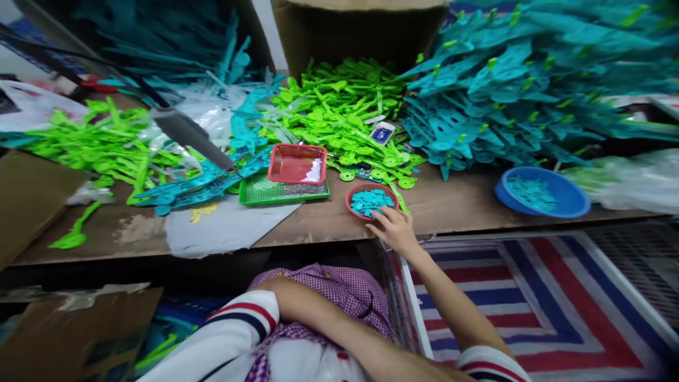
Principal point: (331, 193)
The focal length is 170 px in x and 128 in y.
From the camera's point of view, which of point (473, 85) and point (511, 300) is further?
point (511, 300)

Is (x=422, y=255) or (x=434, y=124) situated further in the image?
(x=434, y=124)

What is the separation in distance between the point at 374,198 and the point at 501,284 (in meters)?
1.27

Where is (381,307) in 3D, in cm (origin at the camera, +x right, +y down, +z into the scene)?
(13.0, 39.3, 43.2)

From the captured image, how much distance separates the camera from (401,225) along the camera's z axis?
0.37m

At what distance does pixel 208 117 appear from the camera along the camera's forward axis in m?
0.54

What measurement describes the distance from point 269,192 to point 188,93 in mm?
531

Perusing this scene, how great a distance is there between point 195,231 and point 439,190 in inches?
28.12

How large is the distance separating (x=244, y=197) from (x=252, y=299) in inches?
12.58

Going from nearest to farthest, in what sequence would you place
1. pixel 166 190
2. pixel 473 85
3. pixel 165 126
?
pixel 165 126
pixel 473 85
pixel 166 190

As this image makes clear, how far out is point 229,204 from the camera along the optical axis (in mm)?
485

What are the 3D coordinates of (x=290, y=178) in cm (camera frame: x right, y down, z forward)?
(-11.9, -5.5, 48.5)

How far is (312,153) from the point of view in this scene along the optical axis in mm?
521

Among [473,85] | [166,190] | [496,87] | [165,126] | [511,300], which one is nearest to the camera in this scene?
[165,126]

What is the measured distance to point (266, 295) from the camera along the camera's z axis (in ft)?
0.84

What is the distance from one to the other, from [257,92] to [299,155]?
14.01 inches

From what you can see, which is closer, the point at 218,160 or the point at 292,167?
the point at 218,160

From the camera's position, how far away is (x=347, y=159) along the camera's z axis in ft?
1.66

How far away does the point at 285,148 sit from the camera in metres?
0.50

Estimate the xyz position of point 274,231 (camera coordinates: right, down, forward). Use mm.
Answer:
(-151, 133, 437)

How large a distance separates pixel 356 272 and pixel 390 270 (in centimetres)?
53.2

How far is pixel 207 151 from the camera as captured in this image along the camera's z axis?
0.31m

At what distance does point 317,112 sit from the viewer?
0.62 metres
